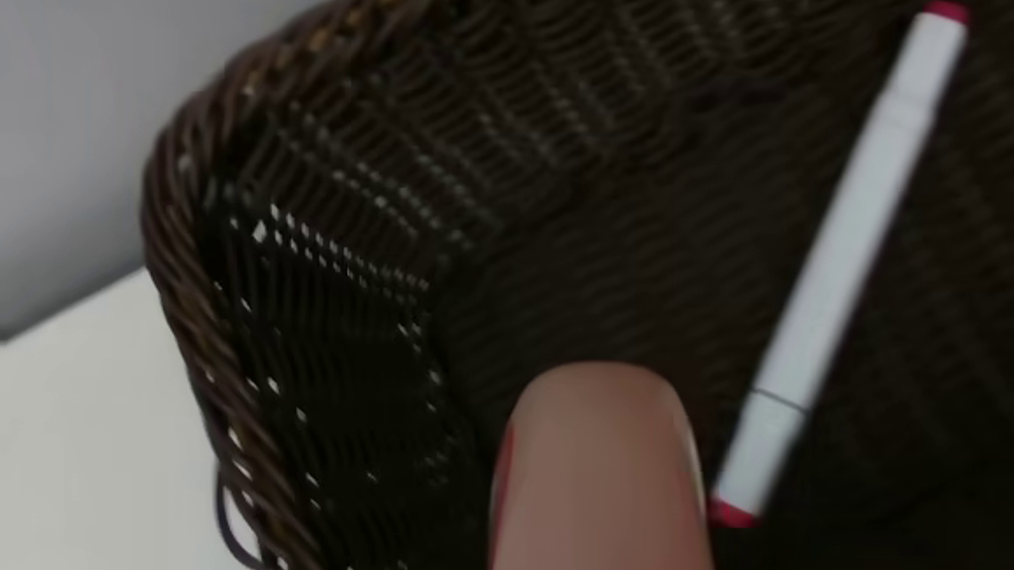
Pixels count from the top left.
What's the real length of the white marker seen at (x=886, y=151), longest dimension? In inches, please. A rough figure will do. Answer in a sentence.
The object referred to as the white marker seen at (x=886, y=151) is roughly 6 in long.
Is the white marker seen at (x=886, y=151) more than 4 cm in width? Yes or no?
No.
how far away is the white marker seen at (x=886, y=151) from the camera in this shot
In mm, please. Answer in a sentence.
The depth of the white marker seen at (x=886, y=151) is 293 mm.
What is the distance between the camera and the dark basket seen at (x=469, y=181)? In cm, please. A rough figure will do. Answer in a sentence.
The camera sees the dark basket seen at (x=469, y=181) at a depth of 31 cm.
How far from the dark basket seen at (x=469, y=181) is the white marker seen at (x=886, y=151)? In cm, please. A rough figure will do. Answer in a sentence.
The segment joining the white marker seen at (x=886, y=151) and the dark basket seen at (x=469, y=181) has a length of 12 cm.
